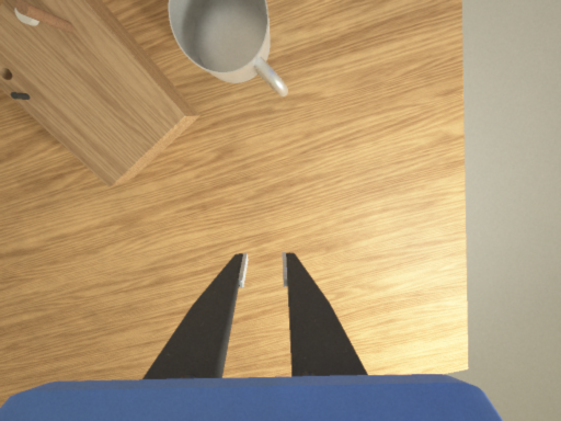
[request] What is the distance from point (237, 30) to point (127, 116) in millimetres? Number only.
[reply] 139
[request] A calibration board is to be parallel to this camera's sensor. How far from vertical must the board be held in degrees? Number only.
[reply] 69
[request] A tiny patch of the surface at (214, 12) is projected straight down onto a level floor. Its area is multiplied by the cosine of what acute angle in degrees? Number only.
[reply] 0
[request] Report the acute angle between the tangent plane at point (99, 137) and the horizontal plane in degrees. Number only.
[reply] 0
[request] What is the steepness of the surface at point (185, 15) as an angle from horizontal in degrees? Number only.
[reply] 90
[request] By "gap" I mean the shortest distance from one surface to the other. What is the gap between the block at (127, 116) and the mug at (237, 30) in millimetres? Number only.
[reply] 39
